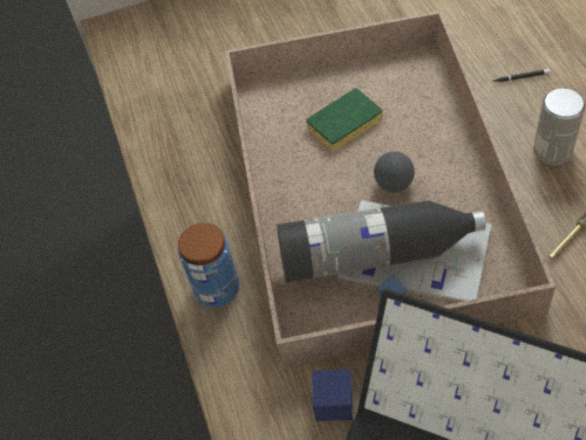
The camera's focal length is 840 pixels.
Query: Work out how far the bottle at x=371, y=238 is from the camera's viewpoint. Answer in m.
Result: approximately 1.21 m
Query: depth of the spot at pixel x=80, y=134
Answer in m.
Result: approximately 2.42 m
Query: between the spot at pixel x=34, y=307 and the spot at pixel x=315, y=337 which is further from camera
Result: the spot at pixel x=34, y=307
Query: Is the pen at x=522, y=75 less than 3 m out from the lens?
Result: yes
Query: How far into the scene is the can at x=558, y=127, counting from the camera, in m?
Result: approximately 1.30 m
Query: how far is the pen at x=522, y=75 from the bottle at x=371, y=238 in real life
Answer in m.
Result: approximately 0.50 m
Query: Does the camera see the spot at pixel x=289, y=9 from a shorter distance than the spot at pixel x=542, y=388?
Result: no
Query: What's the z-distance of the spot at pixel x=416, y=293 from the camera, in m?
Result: approximately 1.26 m
